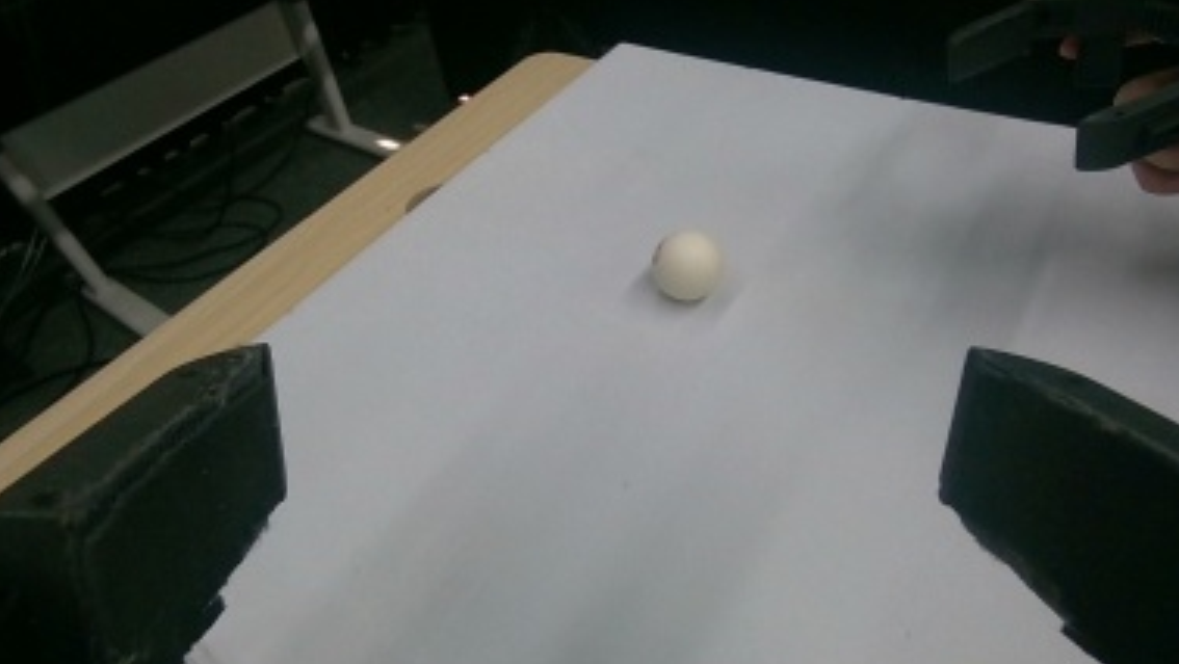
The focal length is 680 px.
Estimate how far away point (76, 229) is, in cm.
174.4
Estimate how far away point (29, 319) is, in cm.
151.7
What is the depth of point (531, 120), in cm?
55.6
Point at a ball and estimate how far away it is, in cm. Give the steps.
Location: (687, 266)
Endpoints: (650, 268), (722, 268)
Span in the image = 722 - 650 = 72 px
True span ≈ 3.9 cm
Distance from the camera = focal length * true span / span in the image = 680 * 3.9 / 72 = 36.8 cm
